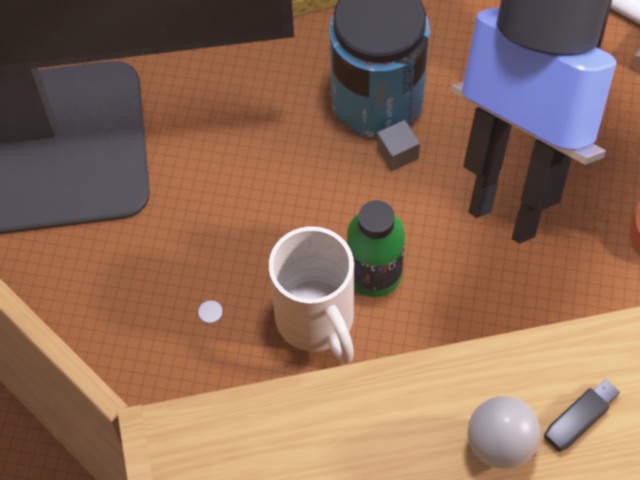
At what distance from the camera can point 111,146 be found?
1.341 m

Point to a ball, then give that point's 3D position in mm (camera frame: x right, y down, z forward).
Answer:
(503, 432), at (106, 111, 833)

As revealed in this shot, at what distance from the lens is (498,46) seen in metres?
0.958

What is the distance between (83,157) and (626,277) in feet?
1.658

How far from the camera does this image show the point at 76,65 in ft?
4.534

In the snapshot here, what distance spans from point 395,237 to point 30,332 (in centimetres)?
38.7

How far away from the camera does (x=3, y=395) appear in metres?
1.242

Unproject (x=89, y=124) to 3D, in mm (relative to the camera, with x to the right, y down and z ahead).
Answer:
(-216, -108, 1352)

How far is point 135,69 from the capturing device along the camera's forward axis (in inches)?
54.75

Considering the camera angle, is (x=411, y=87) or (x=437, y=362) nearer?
(x=437, y=362)

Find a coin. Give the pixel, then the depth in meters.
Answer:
(210, 311), 1.272 meters

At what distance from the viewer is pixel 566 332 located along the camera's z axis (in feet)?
2.971

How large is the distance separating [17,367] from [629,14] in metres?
0.685

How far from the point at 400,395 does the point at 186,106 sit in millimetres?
559

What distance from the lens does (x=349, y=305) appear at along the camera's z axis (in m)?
1.215

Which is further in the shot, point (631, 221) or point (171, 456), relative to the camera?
point (631, 221)

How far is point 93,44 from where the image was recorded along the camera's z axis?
1.207 meters

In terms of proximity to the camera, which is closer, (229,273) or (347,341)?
(347,341)

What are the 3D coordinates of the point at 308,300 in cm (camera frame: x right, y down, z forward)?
(-0.9, 4.9, 116.4)
